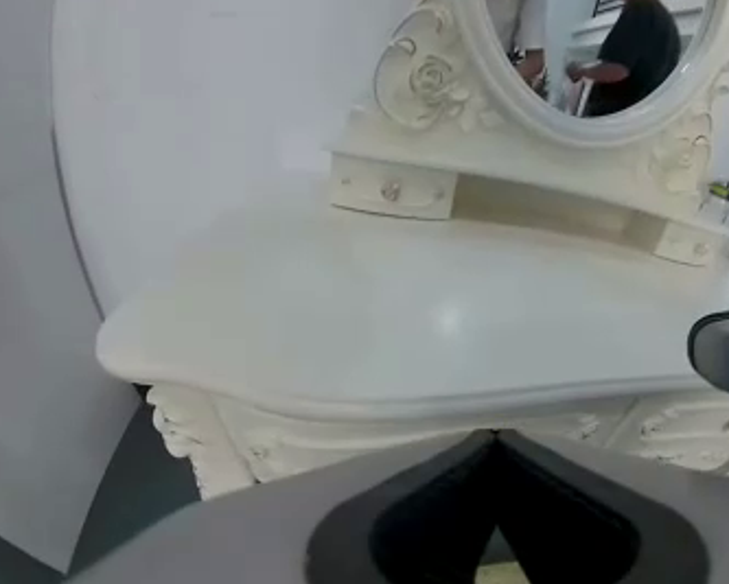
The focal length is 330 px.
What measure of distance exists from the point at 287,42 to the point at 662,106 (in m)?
0.646

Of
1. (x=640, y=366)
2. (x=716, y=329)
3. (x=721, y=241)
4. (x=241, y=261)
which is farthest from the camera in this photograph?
(x=721, y=241)

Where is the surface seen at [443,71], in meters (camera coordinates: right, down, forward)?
(0.094, -0.325, 0.421)

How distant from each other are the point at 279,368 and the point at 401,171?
297mm

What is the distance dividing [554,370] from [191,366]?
0.822ft

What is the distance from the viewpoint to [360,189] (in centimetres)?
44.0

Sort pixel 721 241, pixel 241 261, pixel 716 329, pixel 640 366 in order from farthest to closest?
pixel 721 241
pixel 241 261
pixel 640 366
pixel 716 329

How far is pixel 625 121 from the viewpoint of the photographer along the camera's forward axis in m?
0.397

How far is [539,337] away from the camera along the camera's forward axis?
0.242 meters

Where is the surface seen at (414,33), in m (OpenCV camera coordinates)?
(0.045, -0.371, 0.405)

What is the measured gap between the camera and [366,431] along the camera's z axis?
0.724 ft

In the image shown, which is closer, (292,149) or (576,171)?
(576,171)

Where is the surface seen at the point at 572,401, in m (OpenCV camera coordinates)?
(0.148, 0.086, 0.206)

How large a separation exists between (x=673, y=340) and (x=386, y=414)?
0.945 feet

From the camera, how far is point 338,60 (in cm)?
45.8

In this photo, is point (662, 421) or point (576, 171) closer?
point (662, 421)

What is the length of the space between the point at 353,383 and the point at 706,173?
75.0cm

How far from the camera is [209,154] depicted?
56.9cm

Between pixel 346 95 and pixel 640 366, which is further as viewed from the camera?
pixel 346 95

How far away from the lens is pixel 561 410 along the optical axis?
0.209 metres

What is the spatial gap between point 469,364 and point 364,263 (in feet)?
0.493

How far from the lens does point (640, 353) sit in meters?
0.218

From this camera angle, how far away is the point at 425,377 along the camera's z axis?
0.213 m
